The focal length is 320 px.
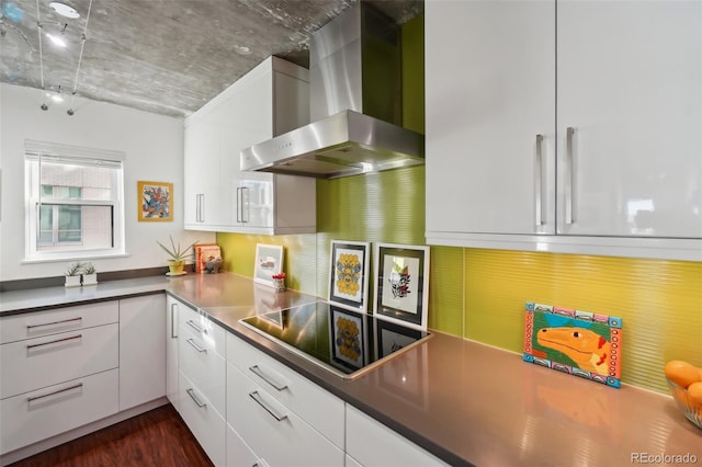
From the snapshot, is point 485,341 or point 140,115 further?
point 140,115

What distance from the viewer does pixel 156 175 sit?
111 inches

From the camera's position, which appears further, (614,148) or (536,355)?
(536,355)

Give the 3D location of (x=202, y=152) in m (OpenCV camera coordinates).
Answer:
(-1.22, -0.66, 2.61)

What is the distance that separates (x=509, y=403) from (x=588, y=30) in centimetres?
100

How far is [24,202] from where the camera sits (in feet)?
7.43

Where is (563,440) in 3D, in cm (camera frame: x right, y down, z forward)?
(50, 48, 74)

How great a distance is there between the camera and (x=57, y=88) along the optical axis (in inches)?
89.2

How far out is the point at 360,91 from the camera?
1446 mm

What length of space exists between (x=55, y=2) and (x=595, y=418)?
2.46m

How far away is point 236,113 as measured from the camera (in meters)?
2.12

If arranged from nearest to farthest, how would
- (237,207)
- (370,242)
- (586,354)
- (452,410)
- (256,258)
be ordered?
(452,410), (586,354), (370,242), (237,207), (256,258)

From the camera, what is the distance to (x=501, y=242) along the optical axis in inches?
37.4

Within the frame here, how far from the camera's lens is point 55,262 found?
2377mm

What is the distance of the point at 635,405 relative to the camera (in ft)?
2.92

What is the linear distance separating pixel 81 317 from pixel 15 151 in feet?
4.21

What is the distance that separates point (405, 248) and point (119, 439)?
7.39 feet

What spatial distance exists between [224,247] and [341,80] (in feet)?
7.13

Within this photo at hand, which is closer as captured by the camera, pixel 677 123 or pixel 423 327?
pixel 677 123

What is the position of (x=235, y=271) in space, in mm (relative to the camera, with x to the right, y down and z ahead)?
(-1075, 352, 2941)

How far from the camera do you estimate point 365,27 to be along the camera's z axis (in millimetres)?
1423

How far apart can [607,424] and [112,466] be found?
245 centimetres

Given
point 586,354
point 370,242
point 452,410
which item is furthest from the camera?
point 370,242
